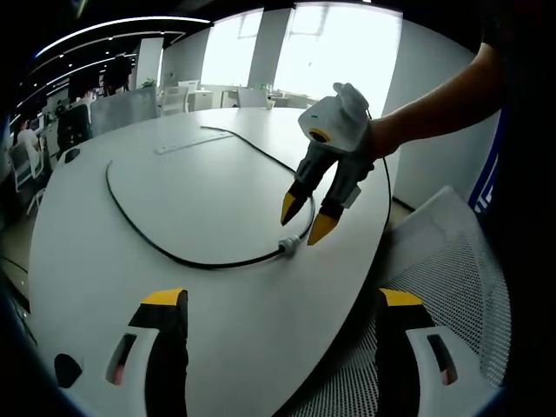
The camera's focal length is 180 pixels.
(1) How distant is point (346, 180) from point (276, 331)? Measure in cm.
Solution: ~19.6 centimetres
(2) what is distance of point (339, 330) to the camera
Measure in cm.
Solution: ~17.5 centimetres
(3) Find the depth of point (217, 185). Measure in cm.
Solution: ~35.8 centimetres
